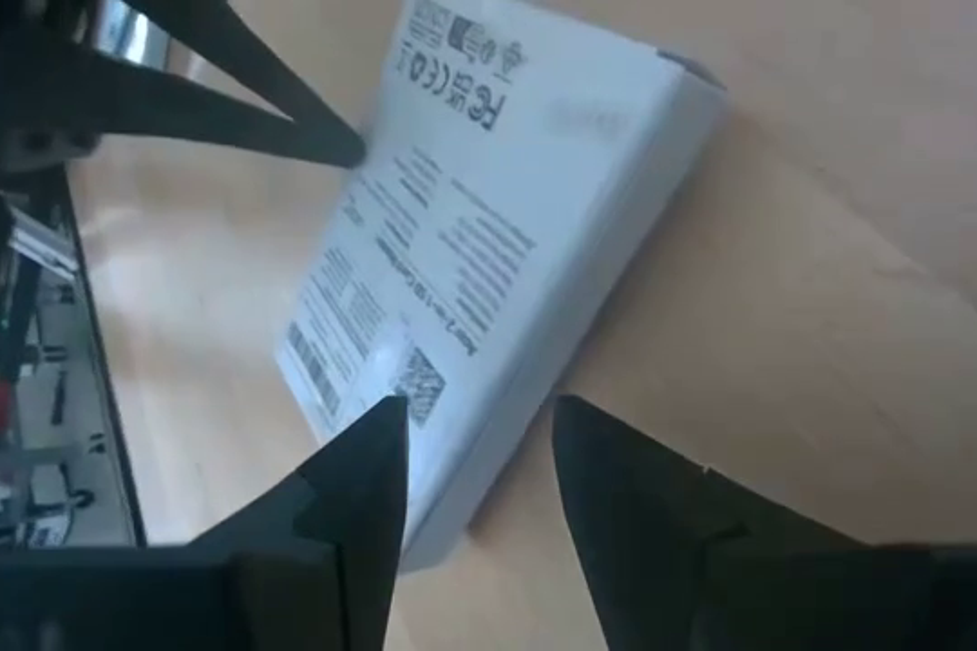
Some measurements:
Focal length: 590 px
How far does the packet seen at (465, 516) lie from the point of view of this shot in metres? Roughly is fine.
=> roughly 0.13 m
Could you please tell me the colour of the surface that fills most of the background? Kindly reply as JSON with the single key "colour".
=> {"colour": "light brown"}
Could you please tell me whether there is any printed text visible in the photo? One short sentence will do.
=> Yes, there is printed text visible.
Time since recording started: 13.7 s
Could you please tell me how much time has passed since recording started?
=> 13.7 seconds
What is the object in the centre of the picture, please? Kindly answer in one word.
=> Box
